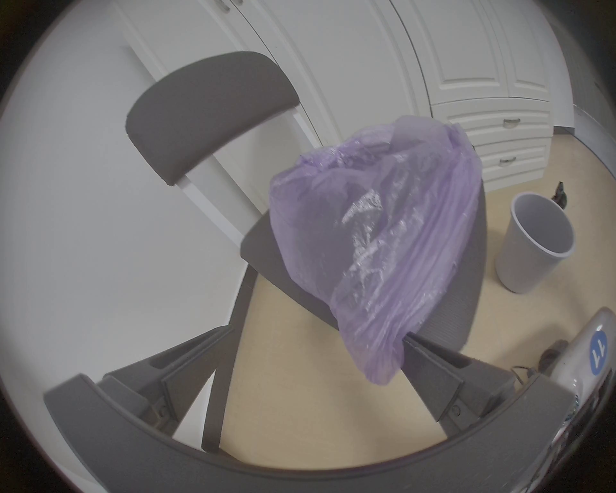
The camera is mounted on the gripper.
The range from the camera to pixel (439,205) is 4 in.
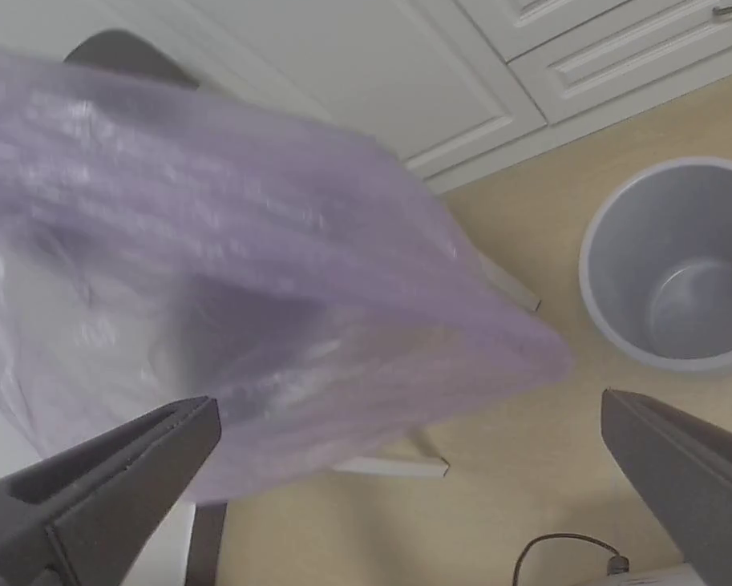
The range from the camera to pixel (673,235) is 18 in.
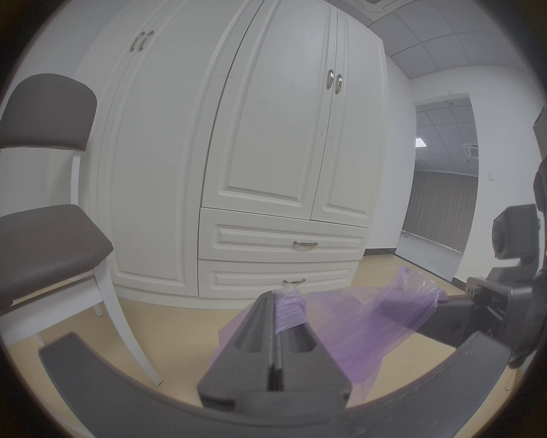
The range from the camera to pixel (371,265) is 52 in.
